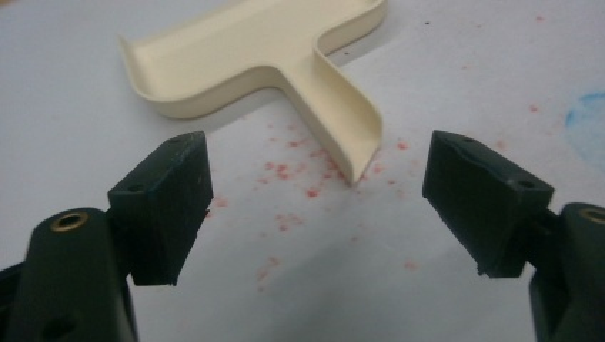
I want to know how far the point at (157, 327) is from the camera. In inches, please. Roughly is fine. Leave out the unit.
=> 5
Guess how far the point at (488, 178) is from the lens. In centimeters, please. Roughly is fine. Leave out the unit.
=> 8
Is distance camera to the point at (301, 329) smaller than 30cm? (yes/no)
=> Yes.
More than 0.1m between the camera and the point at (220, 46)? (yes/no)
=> Yes.
